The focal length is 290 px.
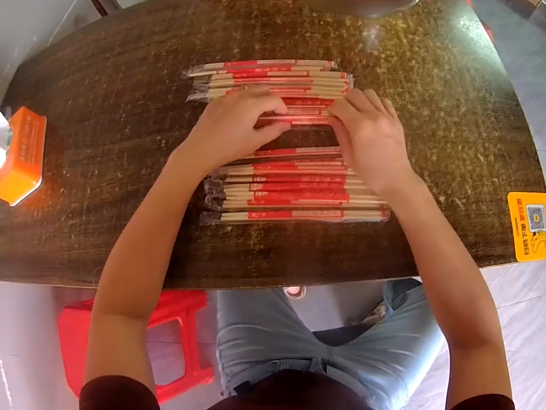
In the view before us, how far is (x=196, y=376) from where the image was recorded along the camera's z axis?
2.662ft

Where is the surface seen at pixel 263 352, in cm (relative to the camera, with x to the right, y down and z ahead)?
(-2.3, 26.8, 48.2)

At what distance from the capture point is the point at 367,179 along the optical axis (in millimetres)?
296

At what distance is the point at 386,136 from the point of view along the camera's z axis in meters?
0.270

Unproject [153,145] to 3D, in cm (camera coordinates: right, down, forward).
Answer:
(-16.8, -8.5, 37.7)

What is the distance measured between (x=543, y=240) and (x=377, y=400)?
398 millimetres

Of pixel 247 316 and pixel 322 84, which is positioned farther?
pixel 247 316

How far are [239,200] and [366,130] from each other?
161 mm

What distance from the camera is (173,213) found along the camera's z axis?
0.295 meters

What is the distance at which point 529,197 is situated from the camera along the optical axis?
0.300 metres

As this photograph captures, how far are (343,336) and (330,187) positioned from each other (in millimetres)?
360

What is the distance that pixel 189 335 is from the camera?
2.830 feet

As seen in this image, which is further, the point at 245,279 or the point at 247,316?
the point at 247,316

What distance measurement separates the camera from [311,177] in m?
0.333

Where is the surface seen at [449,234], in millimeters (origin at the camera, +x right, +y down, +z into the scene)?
(181, 28, 260)

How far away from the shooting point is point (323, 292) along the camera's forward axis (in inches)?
38.57

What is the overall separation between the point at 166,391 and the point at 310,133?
0.862 meters

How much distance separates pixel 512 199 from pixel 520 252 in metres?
0.077

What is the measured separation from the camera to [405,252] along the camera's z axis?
1.012ft

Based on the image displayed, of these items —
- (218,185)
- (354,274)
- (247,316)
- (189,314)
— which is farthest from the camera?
(189,314)

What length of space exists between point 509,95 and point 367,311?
843 millimetres

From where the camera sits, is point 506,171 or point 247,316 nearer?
point 506,171

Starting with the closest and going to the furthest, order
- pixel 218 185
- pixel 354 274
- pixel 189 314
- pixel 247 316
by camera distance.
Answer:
pixel 354 274 < pixel 218 185 < pixel 247 316 < pixel 189 314
